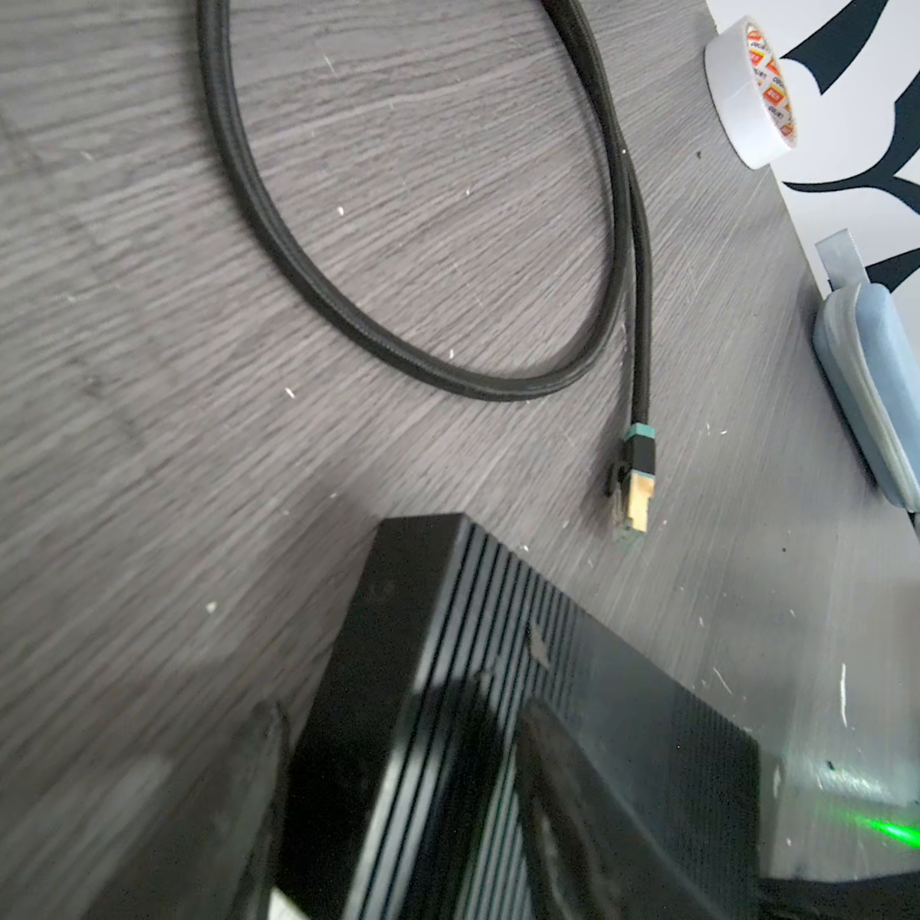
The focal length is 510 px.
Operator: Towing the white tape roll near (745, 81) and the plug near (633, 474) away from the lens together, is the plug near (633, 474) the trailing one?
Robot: yes
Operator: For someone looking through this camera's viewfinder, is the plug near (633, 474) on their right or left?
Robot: right
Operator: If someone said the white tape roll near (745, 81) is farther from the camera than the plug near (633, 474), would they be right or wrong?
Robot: right
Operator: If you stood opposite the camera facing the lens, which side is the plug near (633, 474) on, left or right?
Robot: left
